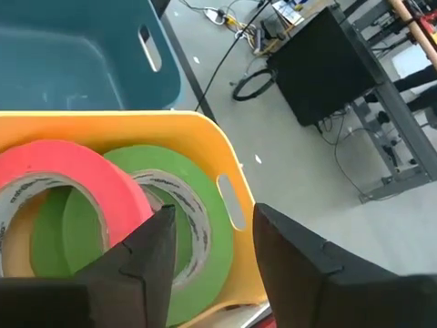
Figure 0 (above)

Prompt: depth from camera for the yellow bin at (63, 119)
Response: about 16.1 cm

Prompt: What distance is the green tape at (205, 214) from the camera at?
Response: about 22.3 cm

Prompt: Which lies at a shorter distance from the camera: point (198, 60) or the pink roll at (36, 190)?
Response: the pink roll at (36, 190)

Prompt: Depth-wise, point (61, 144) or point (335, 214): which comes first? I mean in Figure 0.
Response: point (61, 144)

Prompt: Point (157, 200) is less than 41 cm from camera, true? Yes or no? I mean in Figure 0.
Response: yes

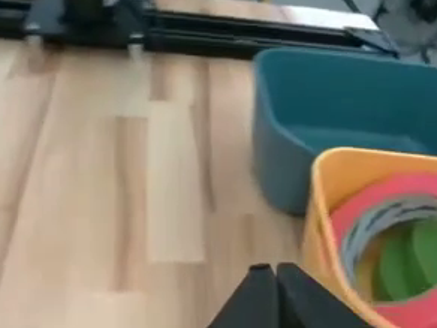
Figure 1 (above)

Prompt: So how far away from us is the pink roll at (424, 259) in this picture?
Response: about 30.2 cm

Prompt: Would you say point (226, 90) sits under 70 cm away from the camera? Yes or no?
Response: yes

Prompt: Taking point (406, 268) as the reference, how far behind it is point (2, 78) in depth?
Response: about 16.6 cm

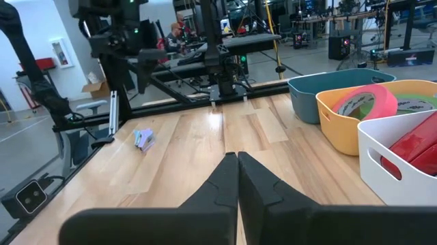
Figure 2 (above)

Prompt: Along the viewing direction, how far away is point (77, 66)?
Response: about 382.3 cm

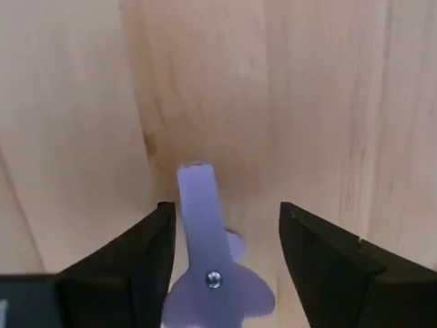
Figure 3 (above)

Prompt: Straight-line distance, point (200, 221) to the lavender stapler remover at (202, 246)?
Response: about 0.8 cm

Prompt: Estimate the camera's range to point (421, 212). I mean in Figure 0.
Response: about 294.8 cm

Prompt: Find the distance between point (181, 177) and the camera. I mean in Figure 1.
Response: about 40.8 cm

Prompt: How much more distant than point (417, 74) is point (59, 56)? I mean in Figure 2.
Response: about 77.3 cm

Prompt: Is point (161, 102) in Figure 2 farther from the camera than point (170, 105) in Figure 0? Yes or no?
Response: yes

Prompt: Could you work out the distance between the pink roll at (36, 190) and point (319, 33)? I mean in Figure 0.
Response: about 210.1 cm

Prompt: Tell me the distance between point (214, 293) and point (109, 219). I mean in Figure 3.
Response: about 4.6 cm

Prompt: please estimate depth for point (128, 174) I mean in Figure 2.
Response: about 45.2 cm

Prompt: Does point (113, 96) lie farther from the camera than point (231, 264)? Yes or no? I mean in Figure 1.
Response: yes

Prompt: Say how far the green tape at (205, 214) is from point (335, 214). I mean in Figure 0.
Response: about 199.1 cm

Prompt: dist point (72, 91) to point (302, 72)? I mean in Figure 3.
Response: about 8.0 cm

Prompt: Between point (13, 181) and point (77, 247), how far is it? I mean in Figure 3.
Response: about 3.3 cm

